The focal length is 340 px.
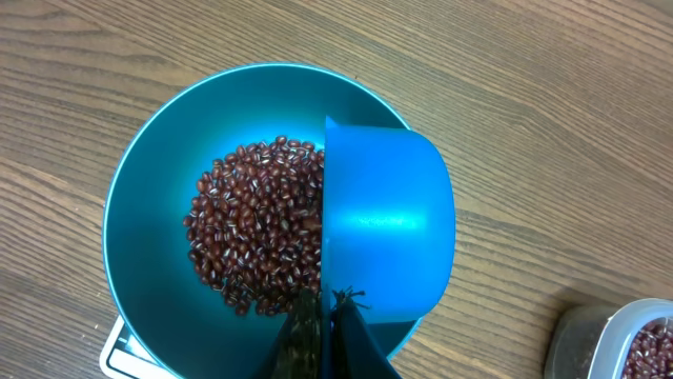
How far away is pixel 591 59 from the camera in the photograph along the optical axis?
31.7 centimetres

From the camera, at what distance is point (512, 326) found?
0.28 m

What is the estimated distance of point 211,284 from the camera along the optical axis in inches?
8.40

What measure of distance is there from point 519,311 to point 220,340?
239 mm

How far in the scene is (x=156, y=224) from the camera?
0.635 feet

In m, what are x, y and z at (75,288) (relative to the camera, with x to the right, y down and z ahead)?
(-0.188, 0.074, 0.246)

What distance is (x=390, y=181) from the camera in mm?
109

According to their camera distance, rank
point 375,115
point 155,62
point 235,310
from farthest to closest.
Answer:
1. point 155,62
2. point 235,310
3. point 375,115

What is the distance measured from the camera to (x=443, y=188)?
0.11m

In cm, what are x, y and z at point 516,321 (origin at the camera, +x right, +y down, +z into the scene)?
(15.3, 11.1, 28.2)

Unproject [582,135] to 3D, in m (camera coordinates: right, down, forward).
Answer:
(0.226, -0.048, 0.307)

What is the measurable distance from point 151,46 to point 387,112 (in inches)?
8.28

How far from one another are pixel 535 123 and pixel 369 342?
307mm

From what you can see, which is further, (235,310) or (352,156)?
(235,310)

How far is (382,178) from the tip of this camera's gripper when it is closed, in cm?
4.3

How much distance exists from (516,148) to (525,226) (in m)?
0.07

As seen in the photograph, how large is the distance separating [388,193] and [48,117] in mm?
282

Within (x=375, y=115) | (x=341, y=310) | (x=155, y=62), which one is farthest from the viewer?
(x=155, y=62)

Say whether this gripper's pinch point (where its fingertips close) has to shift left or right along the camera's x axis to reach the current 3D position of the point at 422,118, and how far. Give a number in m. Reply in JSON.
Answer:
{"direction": "right", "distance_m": 0.076}

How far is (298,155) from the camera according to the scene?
0.747 ft

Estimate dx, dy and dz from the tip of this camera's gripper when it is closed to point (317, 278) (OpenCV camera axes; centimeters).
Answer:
(-1.0, 2.3, 12.3)

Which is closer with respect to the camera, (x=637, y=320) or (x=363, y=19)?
(x=637, y=320)

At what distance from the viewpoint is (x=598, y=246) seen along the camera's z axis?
298 millimetres

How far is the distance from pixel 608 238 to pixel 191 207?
34.6 centimetres

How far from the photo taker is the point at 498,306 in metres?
0.28

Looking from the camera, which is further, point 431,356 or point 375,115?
point 431,356

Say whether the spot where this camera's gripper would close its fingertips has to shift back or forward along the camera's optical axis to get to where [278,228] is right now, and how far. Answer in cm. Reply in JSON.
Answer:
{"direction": "forward", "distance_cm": 12.1}
